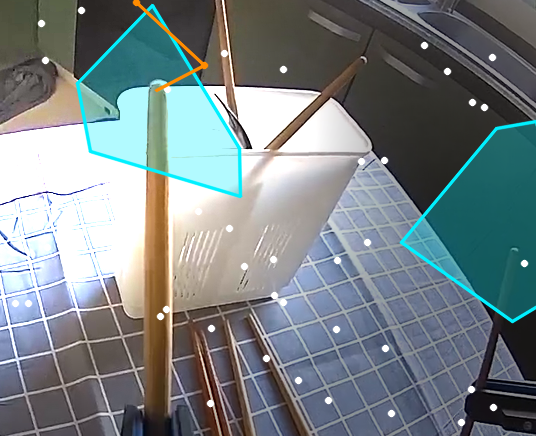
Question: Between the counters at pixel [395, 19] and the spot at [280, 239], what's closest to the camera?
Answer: spot at [280, 239]

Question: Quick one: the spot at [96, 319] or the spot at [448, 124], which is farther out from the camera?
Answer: spot at [448, 124]

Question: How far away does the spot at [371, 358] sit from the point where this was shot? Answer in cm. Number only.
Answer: 37.5

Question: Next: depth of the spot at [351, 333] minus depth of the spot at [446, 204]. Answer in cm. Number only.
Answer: -55.5

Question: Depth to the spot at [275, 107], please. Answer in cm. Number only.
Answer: 30.5

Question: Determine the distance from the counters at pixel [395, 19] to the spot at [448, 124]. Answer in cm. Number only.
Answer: 21.9

